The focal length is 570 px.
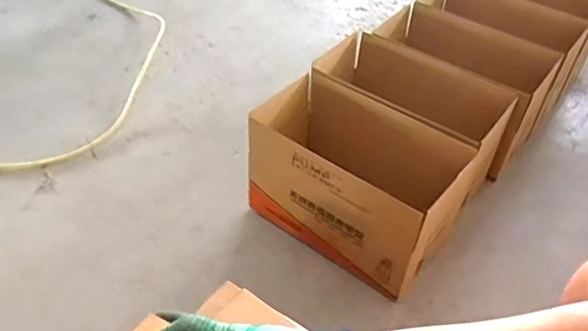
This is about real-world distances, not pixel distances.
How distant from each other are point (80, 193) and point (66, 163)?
86mm

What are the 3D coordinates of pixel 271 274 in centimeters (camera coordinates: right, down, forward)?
(-3.9, 18.7, 98.3)

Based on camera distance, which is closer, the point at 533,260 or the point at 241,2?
the point at 533,260

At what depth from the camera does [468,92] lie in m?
1.068

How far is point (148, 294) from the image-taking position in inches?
37.14

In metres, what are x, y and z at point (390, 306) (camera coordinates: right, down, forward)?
(0.160, 0.236, 0.953)

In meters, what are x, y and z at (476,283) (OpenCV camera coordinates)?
(0.329, 0.212, 1.030)

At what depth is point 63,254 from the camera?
3.231 feet

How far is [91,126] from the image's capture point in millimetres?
1214

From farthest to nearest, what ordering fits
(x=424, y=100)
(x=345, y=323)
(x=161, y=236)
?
(x=424, y=100) → (x=161, y=236) → (x=345, y=323)

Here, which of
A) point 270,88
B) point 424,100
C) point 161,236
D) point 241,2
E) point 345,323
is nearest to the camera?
point 345,323

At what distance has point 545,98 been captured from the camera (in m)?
1.216

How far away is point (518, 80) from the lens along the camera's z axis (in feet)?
4.015

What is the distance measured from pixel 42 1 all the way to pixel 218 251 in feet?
3.117

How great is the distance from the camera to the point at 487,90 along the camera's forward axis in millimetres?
1041

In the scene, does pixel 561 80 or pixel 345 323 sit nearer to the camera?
pixel 345 323

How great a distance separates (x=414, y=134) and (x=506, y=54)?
14.07 inches

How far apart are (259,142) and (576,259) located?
65.4cm

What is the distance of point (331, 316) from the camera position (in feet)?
3.058

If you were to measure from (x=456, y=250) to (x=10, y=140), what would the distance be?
0.915 metres

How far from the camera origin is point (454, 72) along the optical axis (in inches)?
41.67

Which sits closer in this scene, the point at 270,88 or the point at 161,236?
the point at 161,236

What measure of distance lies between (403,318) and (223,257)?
0.326m
